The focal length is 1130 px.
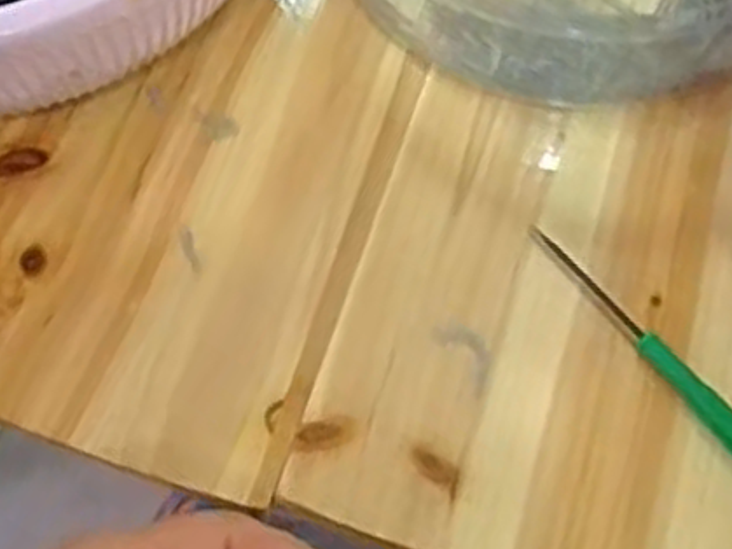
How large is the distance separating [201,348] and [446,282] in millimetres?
83

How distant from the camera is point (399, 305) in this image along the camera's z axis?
375 millimetres

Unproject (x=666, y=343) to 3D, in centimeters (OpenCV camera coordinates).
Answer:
(9.4, 2.1, 36.6)

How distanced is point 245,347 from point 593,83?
152 millimetres

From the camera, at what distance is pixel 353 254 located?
0.382m

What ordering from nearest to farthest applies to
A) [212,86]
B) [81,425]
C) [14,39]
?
[14,39] < [81,425] < [212,86]

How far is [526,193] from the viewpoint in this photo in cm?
38.8

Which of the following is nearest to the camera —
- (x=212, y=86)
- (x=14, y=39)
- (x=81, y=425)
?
(x=14, y=39)

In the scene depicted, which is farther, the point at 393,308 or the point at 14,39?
the point at 393,308

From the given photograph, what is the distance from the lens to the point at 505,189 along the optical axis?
1.277ft

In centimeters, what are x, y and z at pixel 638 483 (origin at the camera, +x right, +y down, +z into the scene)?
(8.1, 6.1, 35.2)

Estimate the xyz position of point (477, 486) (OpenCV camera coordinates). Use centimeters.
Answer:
(3.3, 6.3, 35.2)

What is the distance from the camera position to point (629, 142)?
39.4 centimetres

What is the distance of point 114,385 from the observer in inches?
14.46

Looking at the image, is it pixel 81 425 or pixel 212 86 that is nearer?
pixel 81 425

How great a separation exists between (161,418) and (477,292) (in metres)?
0.110

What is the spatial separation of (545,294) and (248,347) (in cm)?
9.8

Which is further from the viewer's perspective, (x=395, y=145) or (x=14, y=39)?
(x=395, y=145)

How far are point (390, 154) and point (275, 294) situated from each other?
66mm

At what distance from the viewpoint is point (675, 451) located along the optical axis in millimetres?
355

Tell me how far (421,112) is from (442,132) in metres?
0.011

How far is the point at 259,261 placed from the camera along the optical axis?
38.1cm

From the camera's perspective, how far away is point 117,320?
0.377 metres
